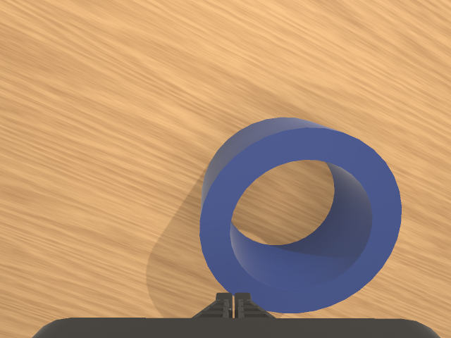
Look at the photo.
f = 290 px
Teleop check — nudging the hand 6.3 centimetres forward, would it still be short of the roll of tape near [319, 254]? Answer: nope
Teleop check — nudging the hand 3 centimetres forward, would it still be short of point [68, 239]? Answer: yep
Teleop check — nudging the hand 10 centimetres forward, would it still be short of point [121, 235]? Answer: nope
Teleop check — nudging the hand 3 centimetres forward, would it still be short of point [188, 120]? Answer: yep
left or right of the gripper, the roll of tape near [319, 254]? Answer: right
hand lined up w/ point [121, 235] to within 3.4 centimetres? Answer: nope
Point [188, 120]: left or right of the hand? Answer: left
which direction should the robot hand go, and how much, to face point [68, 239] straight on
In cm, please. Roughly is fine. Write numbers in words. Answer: left by eleven centimetres and up by one centimetre
